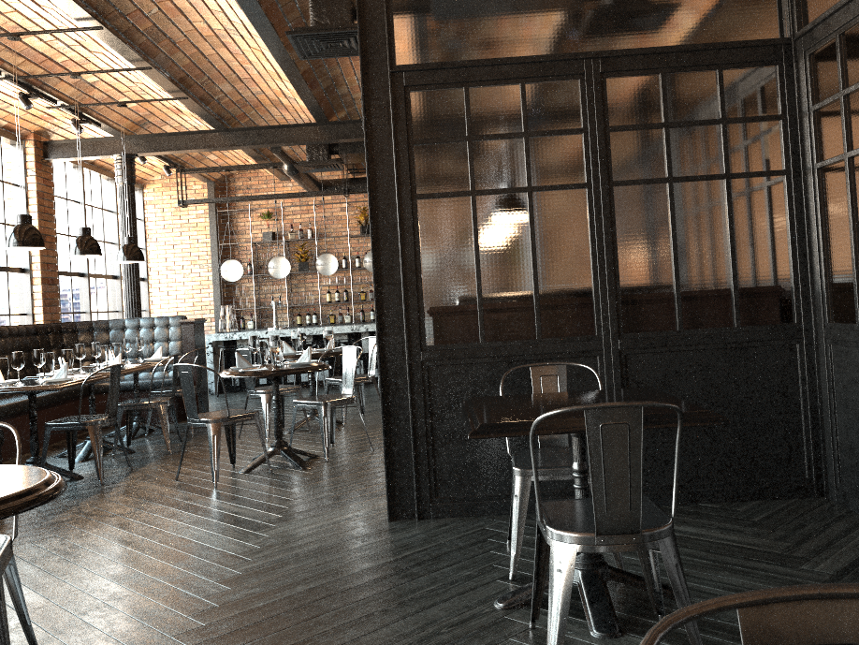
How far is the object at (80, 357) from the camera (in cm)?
729.8
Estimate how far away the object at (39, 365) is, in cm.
646.7
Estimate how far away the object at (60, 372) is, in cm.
635.9
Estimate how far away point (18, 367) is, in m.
6.161
